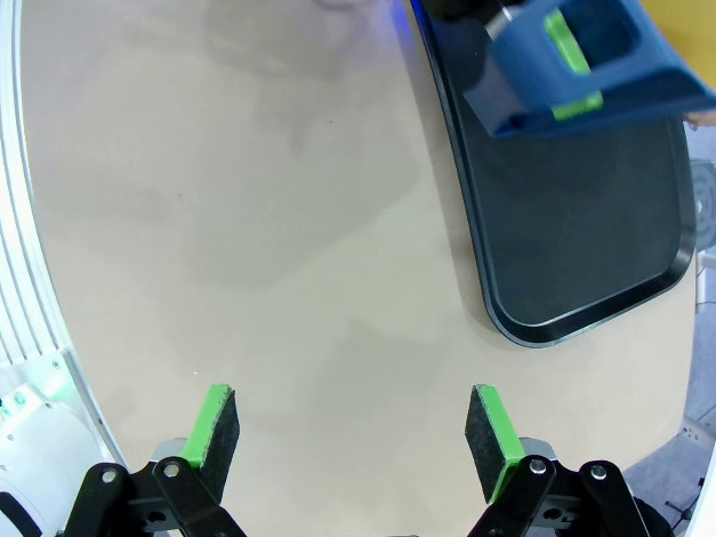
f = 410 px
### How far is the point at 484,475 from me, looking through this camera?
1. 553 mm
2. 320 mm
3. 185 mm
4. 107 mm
4

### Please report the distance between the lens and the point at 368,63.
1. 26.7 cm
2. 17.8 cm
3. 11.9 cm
1

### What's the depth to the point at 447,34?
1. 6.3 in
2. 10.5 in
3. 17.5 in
2

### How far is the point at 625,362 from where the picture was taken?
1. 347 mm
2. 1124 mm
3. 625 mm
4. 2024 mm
1

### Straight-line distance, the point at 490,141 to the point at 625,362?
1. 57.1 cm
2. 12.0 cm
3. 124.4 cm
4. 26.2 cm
4

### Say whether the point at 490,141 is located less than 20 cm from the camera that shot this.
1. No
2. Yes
1

